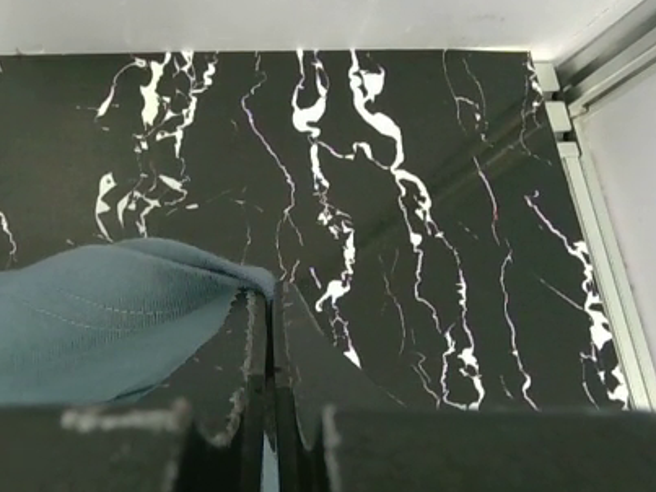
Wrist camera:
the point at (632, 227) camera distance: 43.4 cm
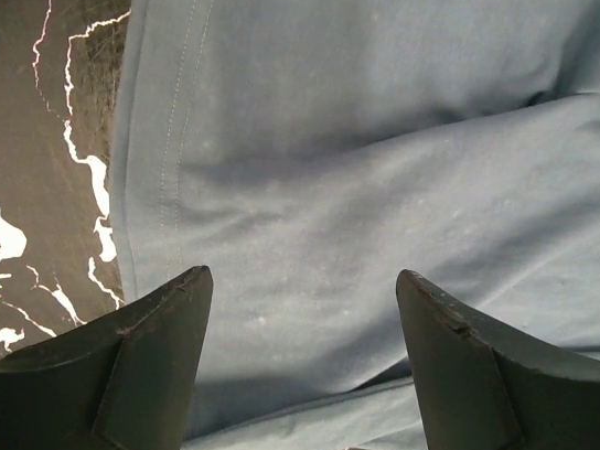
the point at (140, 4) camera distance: 16.2 cm
